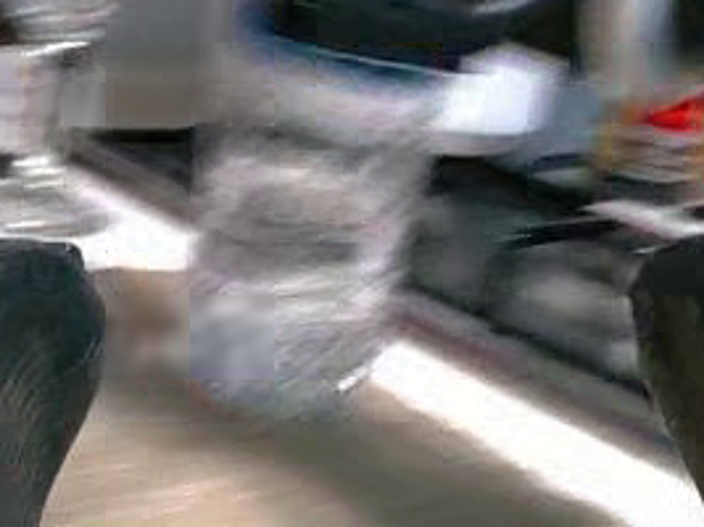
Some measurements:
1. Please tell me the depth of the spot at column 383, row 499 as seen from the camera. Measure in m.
~0.265 m
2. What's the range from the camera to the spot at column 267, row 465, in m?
~0.268 m
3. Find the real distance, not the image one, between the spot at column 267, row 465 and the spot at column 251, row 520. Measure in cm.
~2.6 cm
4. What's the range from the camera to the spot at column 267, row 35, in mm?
~242 mm
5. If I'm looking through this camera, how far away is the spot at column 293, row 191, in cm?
~25.5 cm
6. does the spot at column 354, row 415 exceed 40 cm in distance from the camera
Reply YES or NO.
NO
